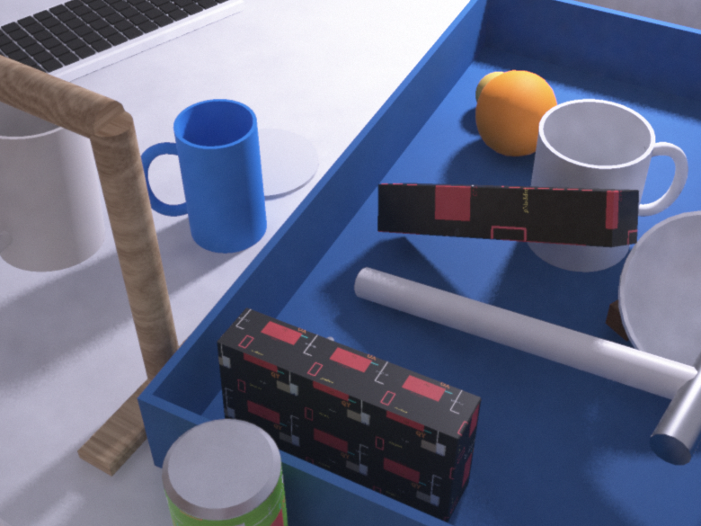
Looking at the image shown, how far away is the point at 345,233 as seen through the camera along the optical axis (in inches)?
34.15

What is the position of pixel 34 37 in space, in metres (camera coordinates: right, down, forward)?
(-0.336, -0.240, 1.077)

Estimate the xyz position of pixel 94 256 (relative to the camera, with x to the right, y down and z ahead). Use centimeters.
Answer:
(-21.6, -0.5, 85.5)

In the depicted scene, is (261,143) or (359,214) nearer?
(359,214)

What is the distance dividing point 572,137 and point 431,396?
0.311 metres

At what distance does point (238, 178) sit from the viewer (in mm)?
805

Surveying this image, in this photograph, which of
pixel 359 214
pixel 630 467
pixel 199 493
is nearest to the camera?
pixel 199 493

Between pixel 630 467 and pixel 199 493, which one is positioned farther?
pixel 630 467

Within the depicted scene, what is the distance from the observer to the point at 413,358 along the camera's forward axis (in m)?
0.766

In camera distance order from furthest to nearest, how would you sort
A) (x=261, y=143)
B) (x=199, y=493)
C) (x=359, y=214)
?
1. (x=261, y=143)
2. (x=359, y=214)
3. (x=199, y=493)

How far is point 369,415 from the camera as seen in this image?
2.075 feet

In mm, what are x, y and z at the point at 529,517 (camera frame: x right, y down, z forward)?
(118, 167, 667)

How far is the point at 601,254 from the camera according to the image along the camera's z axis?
2.684 feet

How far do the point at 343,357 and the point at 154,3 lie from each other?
62.0 centimetres

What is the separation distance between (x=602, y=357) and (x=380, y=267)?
22.0 cm

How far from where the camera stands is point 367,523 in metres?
0.614

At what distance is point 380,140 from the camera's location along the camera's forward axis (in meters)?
0.882

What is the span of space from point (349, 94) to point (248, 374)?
1.417ft

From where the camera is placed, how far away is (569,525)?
0.662 metres

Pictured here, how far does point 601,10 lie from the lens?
985mm

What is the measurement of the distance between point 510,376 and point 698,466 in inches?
5.68

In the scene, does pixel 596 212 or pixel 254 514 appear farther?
pixel 596 212

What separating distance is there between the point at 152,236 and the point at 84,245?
4.93 inches
